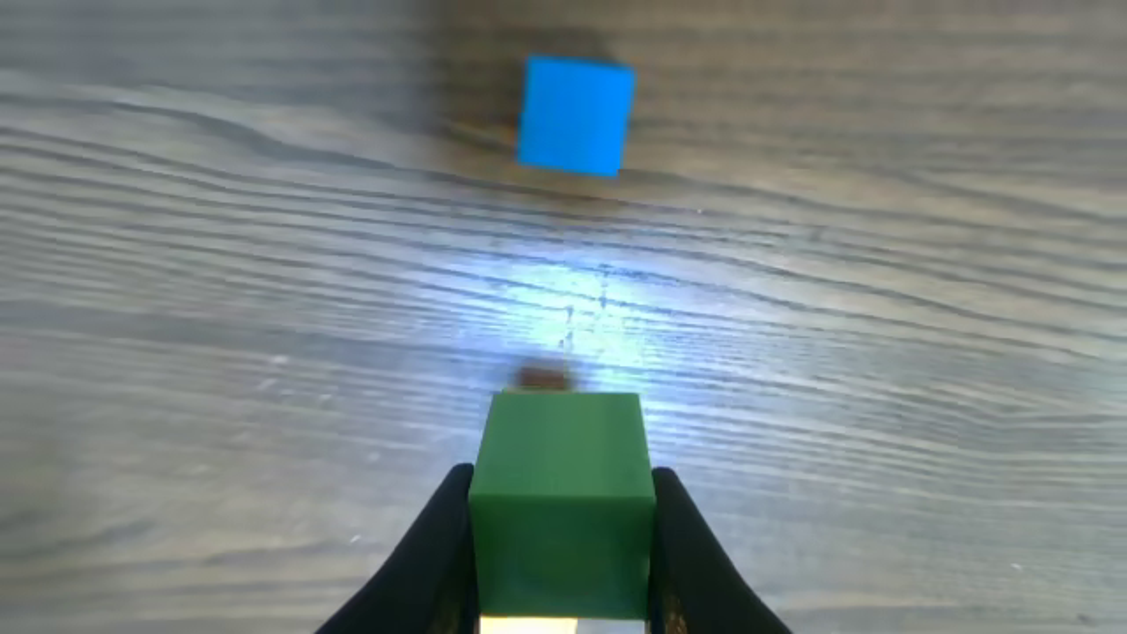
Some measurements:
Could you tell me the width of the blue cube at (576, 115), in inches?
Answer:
1.1 in
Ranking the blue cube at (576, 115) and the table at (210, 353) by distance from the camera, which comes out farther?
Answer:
the table
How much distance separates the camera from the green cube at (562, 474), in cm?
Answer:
8.5 cm
